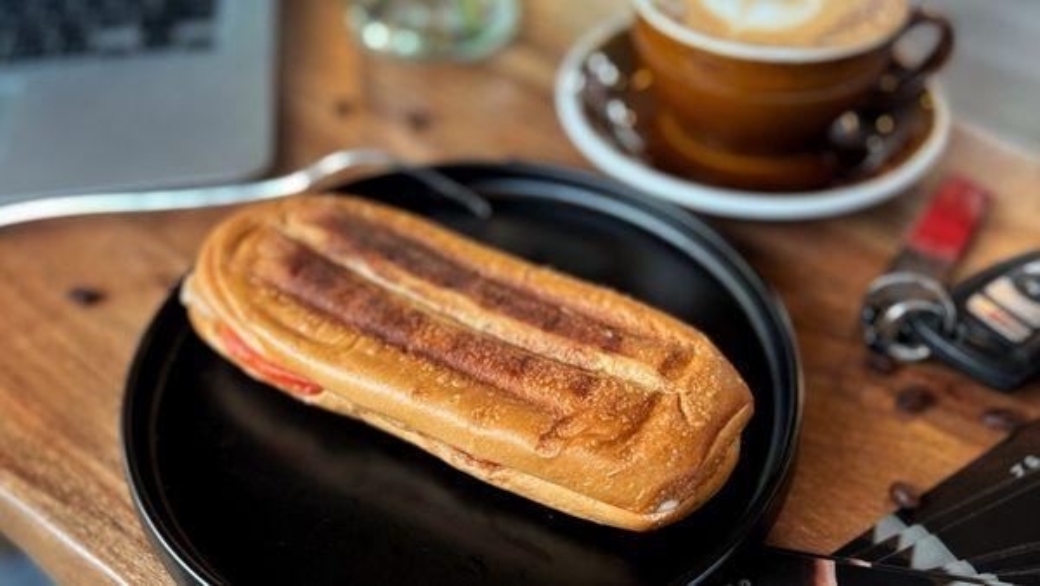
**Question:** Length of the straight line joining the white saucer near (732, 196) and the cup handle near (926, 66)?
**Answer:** ~99mm

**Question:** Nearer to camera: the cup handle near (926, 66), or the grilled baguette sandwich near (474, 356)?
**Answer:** The grilled baguette sandwich

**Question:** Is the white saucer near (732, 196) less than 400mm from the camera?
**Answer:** No

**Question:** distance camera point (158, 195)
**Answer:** ~632mm

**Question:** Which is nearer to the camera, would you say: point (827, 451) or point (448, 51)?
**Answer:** Point (827, 451)

